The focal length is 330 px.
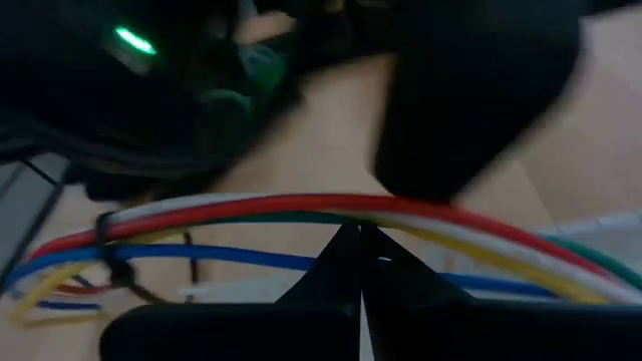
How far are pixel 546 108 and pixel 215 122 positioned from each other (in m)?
0.254

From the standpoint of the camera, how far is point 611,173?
7.38 inches

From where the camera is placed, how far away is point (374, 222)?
0.098 metres

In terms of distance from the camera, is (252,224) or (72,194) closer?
(252,224)

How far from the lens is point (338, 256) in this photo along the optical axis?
0.078 m

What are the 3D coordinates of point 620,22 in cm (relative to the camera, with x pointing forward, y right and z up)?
(26.0, 23.8, 12.8)

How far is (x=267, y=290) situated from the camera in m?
0.207

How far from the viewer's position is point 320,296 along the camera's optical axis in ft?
0.199

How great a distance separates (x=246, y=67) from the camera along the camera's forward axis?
0.286 m

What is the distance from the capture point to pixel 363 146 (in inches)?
10.23

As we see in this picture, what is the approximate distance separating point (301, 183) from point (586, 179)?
183 mm

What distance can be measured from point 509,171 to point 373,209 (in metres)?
0.156

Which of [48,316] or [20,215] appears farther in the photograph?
[20,215]

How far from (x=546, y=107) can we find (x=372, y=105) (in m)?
0.232

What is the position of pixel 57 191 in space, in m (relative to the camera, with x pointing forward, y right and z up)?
(0.348, -0.285, -0.010)

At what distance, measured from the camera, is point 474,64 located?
0.060 metres

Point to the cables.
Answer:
[252, 205]

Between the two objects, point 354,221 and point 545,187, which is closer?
point 354,221
